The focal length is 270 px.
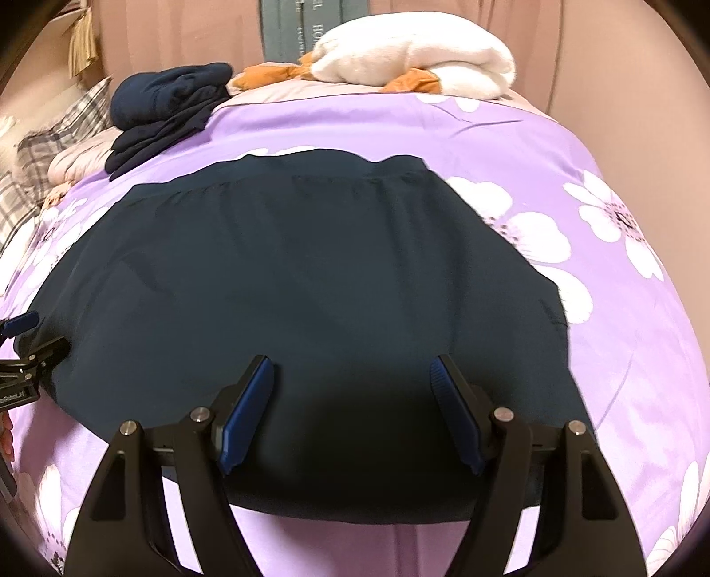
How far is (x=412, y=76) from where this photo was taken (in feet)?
1.344

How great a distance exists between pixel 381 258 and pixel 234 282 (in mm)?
96

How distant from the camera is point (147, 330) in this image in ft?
0.450

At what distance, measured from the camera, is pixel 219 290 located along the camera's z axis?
15.8 cm

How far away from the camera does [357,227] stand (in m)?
0.191

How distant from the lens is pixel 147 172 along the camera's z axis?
1.240 feet

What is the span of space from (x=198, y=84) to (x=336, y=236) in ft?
1.818

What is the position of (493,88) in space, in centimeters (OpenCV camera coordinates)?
(30.1, -44.1, 41.8)

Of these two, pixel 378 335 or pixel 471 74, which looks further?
pixel 471 74

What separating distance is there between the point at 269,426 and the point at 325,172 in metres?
0.231

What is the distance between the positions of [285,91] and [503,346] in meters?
0.574

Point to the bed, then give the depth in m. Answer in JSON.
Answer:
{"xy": [296, 122], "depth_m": 0.418}

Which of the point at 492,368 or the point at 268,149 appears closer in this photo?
the point at 492,368

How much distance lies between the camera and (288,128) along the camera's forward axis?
0.424 metres

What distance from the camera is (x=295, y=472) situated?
0.094 m

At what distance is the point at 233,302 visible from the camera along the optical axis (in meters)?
0.152

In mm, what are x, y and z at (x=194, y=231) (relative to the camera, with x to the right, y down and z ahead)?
(-136, -49, 196)
